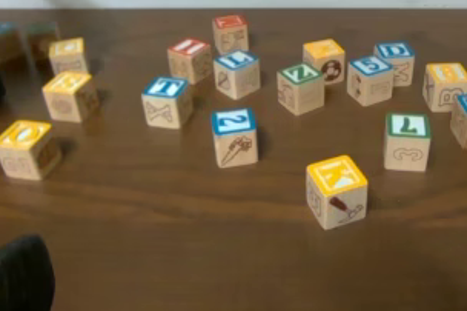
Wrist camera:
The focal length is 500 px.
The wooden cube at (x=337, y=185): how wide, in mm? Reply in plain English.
The wooden cube at (x=337, y=185) measures 40 mm across.

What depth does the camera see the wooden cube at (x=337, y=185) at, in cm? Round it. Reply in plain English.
The depth of the wooden cube at (x=337, y=185) is 30 cm.

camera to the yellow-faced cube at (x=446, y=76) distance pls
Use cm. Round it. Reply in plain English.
The range from the camera to the yellow-faced cube at (x=446, y=76) is 42 cm.

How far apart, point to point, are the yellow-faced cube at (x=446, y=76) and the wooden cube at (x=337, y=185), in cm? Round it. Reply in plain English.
The wooden cube at (x=337, y=185) lies at a distance from the yellow-faced cube at (x=446, y=76) of about 17 cm.

